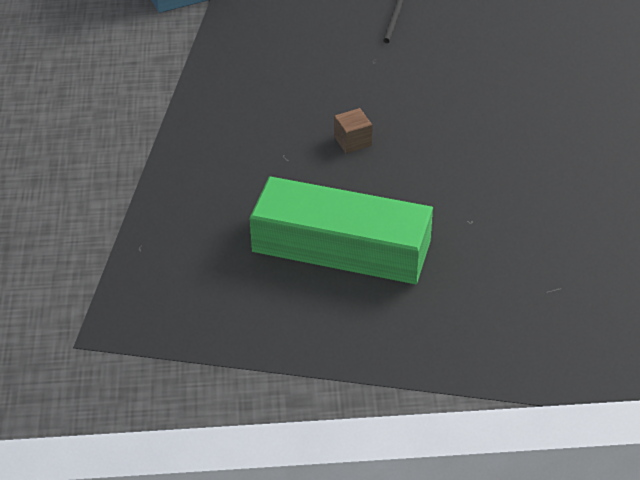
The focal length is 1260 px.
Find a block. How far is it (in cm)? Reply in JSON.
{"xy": [341, 229], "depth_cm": 80.6}
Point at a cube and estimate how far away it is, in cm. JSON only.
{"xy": [353, 130], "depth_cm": 89.6}
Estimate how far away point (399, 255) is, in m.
0.801
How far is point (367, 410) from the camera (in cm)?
74.8
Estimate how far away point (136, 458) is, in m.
0.478
